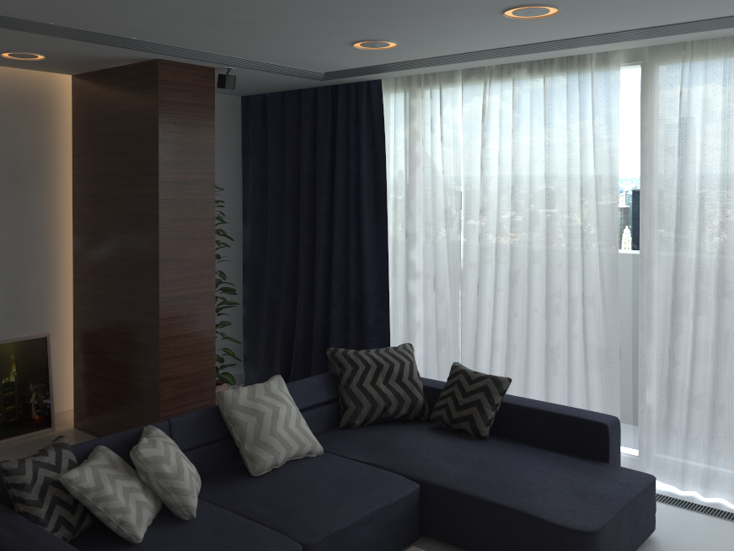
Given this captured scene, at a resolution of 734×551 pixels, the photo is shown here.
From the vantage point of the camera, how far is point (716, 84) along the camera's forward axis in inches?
162

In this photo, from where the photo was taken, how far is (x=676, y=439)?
4.44 meters

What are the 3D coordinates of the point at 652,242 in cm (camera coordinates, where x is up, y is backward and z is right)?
(20, -438, 166)

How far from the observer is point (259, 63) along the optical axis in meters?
4.69

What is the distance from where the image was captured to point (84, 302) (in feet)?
17.3

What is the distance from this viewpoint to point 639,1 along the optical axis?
320 centimetres

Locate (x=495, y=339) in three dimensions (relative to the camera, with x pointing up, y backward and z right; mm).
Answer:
(-426, -5155, 874)

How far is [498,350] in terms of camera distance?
517 cm

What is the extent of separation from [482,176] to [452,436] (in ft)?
5.73

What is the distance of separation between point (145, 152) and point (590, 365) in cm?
310

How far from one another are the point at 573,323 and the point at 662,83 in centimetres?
155

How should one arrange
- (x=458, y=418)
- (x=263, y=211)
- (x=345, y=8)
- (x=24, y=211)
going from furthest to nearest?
(x=263, y=211)
(x=24, y=211)
(x=458, y=418)
(x=345, y=8)

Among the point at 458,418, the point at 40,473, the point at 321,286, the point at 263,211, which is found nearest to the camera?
the point at 40,473

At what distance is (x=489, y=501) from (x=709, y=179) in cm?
216

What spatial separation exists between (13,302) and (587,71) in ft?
13.5

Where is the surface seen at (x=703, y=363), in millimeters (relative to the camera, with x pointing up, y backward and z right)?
(-487, -4318, 1888)

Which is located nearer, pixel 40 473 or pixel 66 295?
pixel 40 473

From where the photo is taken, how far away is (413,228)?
5.49m

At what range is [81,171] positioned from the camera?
5.17 m

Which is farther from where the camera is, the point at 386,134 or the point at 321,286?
the point at 321,286

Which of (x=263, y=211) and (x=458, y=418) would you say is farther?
(x=263, y=211)

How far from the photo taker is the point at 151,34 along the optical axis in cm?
382

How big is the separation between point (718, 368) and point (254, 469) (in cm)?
256
